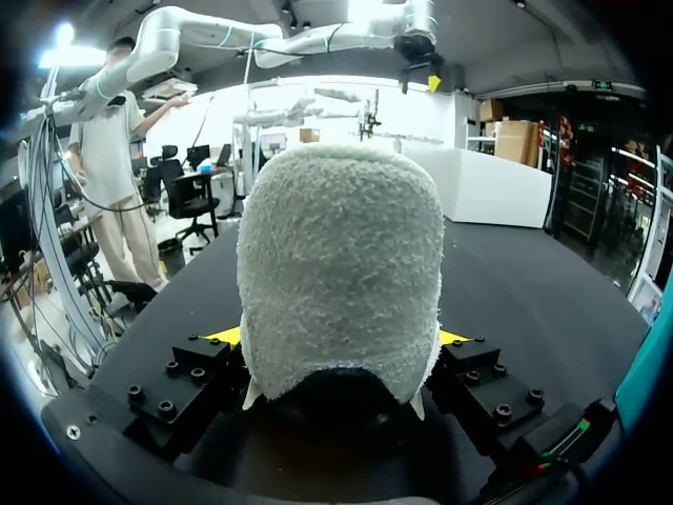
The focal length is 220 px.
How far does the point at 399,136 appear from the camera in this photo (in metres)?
3.644

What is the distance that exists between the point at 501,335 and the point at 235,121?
81.99 inches

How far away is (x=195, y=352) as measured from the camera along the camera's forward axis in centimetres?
6.1

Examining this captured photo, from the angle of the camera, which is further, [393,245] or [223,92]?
[223,92]

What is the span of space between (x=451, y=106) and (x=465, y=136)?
0.730m

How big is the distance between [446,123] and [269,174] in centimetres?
519.4

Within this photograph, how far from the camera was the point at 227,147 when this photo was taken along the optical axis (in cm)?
186.3

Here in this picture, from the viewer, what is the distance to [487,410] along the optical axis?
0.127 ft

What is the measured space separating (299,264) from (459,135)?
5.310 meters

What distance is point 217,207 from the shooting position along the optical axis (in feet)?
6.744

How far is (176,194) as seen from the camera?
166.6cm

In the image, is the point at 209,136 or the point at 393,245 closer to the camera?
the point at 393,245

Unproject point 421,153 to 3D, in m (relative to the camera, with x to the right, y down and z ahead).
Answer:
(0.219, -0.251, 0.522)

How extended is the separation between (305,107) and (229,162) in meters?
1.060

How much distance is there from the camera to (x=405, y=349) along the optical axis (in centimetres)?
5.6

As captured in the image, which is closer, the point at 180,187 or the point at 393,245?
the point at 393,245

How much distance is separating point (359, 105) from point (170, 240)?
1.896 meters

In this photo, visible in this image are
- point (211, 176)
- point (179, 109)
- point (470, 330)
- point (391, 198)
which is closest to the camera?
point (391, 198)

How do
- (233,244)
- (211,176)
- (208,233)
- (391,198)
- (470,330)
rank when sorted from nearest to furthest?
1. (391,198)
2. (470,330)
3. (233,244)
4. (211,176)
5. (208,233)

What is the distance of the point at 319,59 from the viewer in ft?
10.815

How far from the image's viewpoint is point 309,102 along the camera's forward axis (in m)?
1.261

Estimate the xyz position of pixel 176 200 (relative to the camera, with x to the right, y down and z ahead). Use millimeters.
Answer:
(-1568, -463, 1706)

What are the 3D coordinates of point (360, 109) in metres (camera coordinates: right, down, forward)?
(0.174, -1.098, 1.523)
